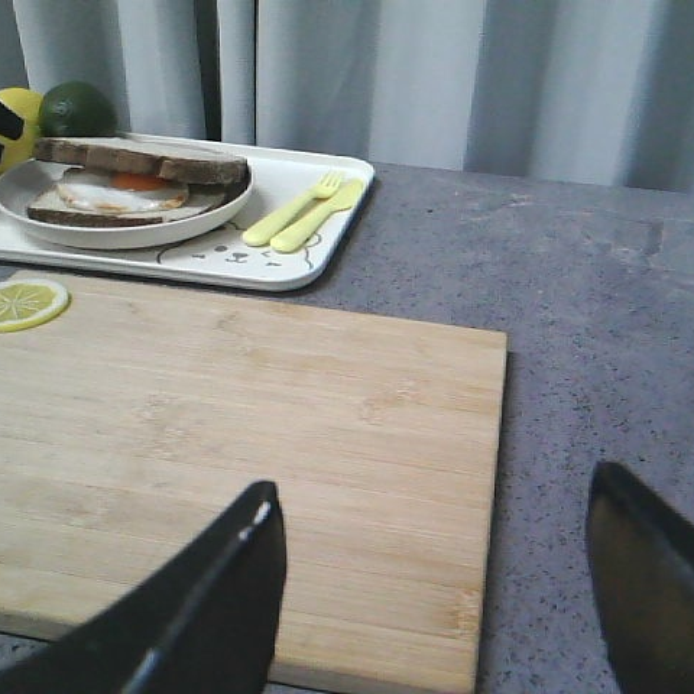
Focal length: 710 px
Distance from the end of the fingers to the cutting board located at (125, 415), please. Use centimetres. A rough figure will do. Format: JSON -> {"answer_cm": 29}
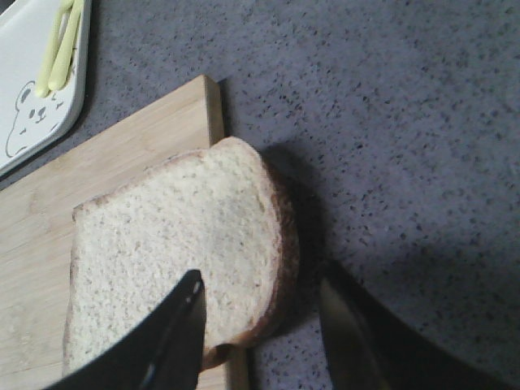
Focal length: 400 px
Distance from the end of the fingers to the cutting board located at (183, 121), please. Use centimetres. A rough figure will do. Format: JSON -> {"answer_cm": 16}
